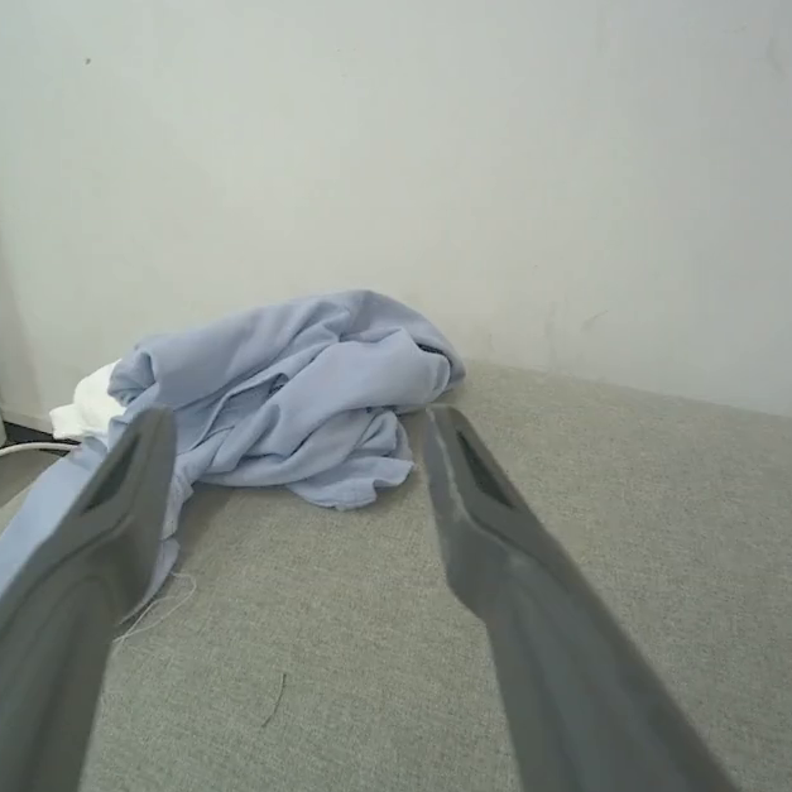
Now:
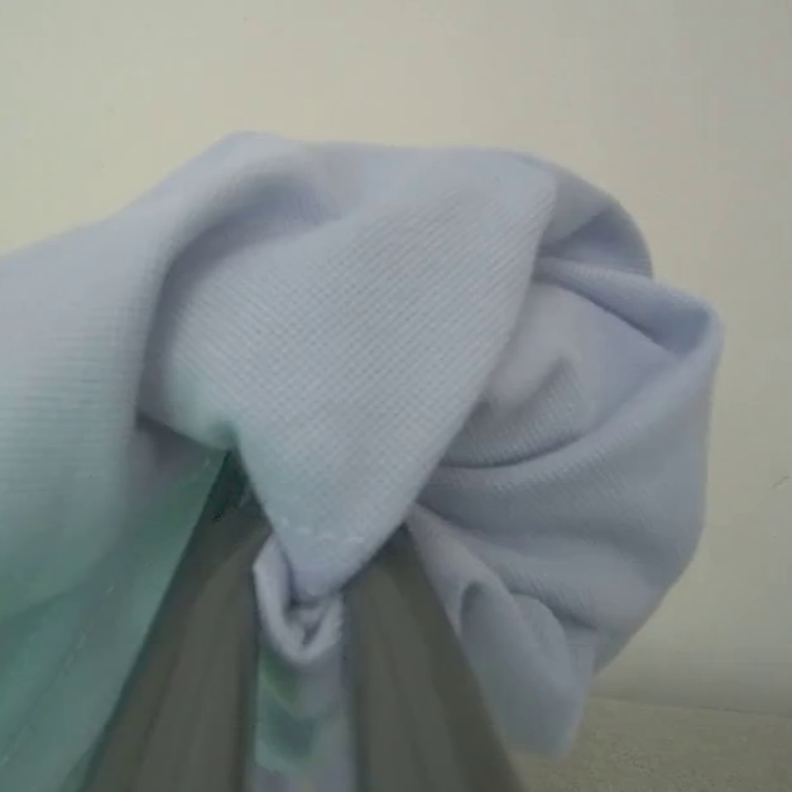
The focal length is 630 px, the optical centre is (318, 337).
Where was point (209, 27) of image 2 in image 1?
out of view
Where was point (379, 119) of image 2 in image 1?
out of view
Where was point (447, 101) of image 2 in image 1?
out of view
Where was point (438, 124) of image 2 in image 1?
out of view
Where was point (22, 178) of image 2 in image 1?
out of view
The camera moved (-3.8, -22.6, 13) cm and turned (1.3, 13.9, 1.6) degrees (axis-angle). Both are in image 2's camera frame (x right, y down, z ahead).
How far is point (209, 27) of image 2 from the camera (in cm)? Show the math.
Same point in image 1: out of view, so can't triangulate
Depth: about 37.8 cm
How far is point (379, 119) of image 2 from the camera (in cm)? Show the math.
Same point in image 1: out of view, so can't triangulate
Depth: about 38.4 cm
